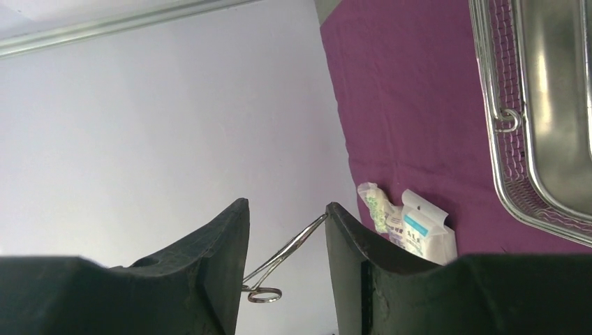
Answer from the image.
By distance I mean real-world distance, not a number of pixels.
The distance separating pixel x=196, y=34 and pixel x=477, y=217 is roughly 71 centimeters.
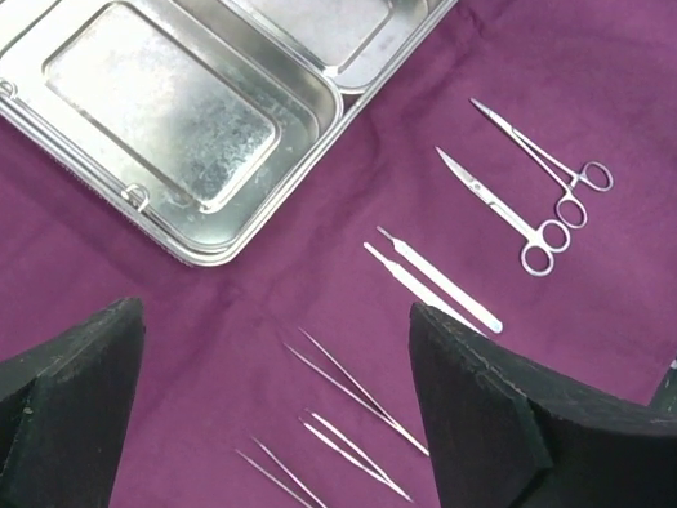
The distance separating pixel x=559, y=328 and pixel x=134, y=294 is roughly 33 centimeters.
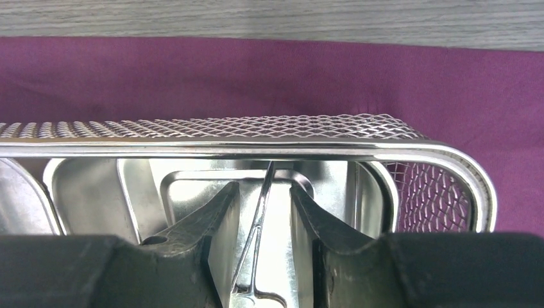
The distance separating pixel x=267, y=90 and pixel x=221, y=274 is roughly 10 centimeters.
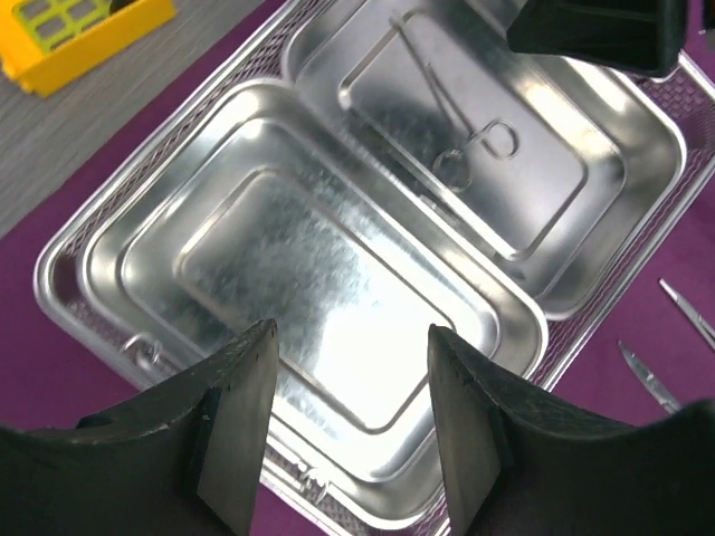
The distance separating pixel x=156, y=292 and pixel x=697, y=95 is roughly 37 centimeters.
